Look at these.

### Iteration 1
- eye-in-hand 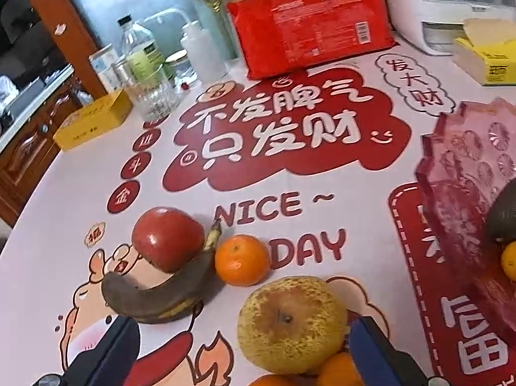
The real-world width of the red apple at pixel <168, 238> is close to 0.06 m.

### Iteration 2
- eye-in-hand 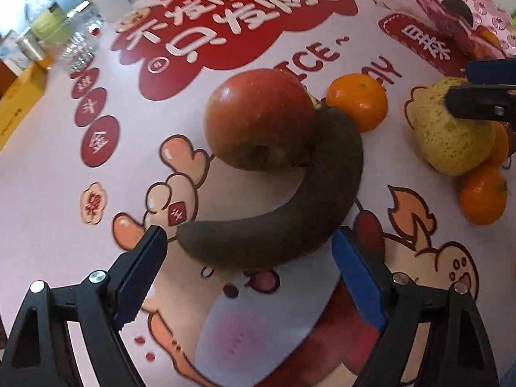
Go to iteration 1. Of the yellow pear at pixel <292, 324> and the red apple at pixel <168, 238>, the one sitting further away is the red apple.
